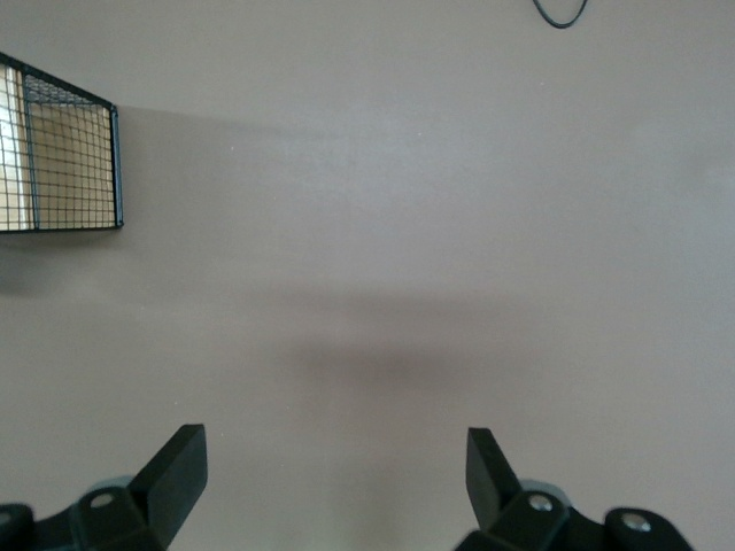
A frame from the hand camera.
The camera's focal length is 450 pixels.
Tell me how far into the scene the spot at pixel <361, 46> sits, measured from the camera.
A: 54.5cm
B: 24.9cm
A: 54.5cm
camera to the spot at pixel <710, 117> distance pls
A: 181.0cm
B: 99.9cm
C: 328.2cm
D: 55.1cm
D: 55.1cm
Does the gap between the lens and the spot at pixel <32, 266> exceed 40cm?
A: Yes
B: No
A: Yes
